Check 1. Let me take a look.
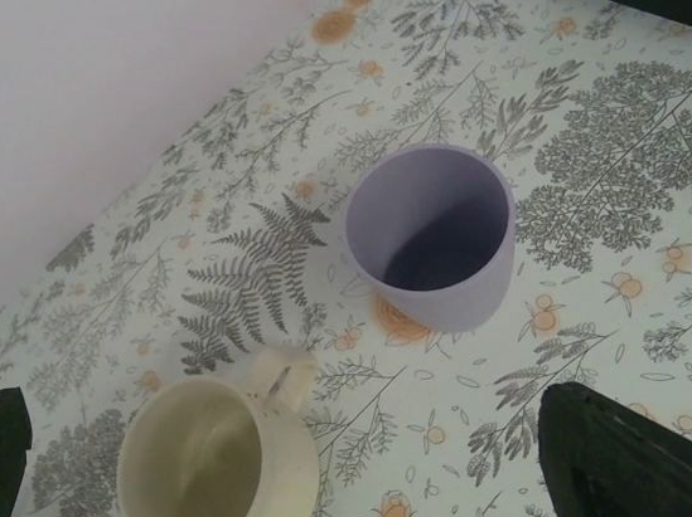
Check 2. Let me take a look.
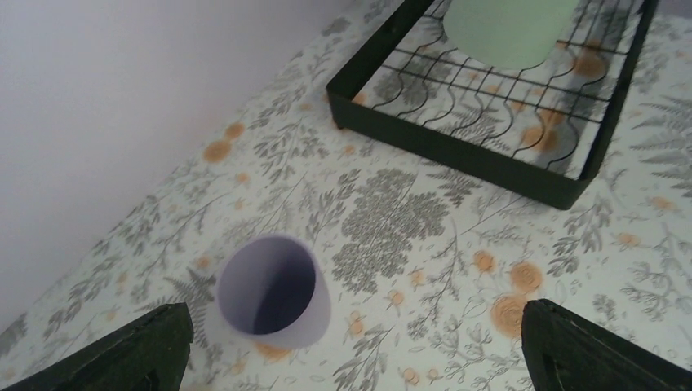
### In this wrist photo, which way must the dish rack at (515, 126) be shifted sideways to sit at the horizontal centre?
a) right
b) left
b

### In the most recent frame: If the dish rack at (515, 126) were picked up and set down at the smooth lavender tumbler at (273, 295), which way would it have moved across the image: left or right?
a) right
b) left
b

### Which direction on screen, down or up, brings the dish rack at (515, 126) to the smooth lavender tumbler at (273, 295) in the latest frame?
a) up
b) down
b

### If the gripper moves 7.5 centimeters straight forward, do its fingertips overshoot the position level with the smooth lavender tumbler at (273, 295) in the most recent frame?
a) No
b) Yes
a

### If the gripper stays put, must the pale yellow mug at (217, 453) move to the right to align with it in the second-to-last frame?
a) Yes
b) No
a

